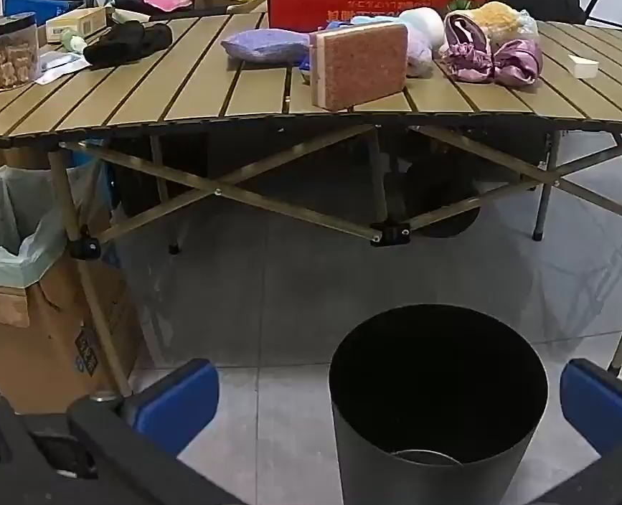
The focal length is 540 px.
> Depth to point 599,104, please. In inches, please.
20.1 inches
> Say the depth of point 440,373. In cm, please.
64.2 centimetres
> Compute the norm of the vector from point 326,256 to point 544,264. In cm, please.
47.6 centimetres
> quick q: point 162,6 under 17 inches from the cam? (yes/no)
no
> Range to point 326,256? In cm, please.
114.6 centimetres
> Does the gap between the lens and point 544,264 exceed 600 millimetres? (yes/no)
yes
